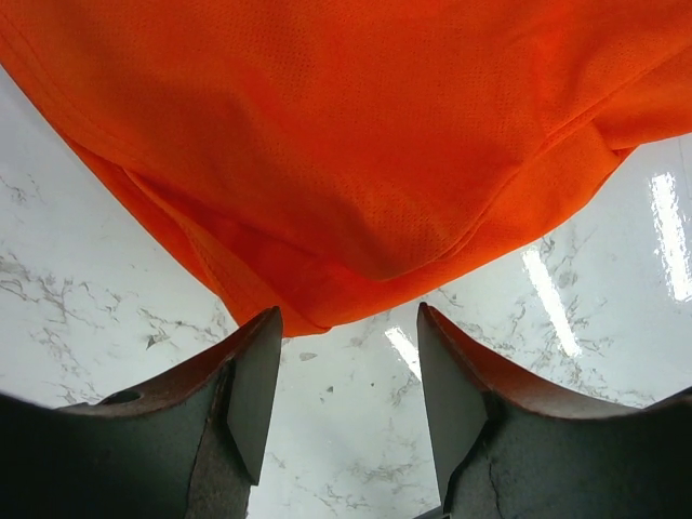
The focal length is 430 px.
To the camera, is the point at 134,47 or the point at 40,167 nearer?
the point at 134,47

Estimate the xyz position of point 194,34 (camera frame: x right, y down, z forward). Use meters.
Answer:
(-0.048, -0.069, 0.128)

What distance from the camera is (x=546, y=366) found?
0.295 m

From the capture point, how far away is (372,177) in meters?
0.138

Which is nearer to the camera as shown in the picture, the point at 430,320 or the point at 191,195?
the point at 430,320

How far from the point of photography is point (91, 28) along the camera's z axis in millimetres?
128

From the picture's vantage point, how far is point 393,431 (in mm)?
307

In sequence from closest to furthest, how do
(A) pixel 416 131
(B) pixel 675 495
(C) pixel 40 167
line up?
(B) pixel 675 495, (A) pixel 416 131, (C) pixel 40 167

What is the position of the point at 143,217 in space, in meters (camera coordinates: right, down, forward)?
(-0.087, -0.018, 0.176)

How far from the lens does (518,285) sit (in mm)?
255

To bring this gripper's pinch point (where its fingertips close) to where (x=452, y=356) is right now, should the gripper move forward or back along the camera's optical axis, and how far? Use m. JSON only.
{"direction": "back", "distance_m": 0.051}

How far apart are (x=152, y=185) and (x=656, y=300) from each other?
1.003ft

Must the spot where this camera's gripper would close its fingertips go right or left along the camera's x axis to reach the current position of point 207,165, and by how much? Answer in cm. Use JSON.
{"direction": "left", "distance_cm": 4.8}

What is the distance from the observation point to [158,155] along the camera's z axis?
146mm

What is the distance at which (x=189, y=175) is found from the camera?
15.0 centimetres

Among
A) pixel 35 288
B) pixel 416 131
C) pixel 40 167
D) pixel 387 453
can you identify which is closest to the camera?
pixel 416 131

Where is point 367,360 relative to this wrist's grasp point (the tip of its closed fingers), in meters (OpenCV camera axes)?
(0.011, 0.044, 0.119)

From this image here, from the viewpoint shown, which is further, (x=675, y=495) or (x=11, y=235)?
(x=11, y=235)

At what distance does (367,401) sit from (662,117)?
0.227m

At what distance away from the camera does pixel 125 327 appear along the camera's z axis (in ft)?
0.758

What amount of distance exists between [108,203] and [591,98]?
209 mm

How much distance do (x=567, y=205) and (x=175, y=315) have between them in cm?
20.6

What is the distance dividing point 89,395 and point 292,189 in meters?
0.205

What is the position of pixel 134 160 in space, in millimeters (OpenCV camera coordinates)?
(-78, -36, 150)

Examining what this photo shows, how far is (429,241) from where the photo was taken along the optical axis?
0.442ft

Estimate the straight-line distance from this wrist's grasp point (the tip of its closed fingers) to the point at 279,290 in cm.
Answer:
3.8

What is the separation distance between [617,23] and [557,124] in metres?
0.038
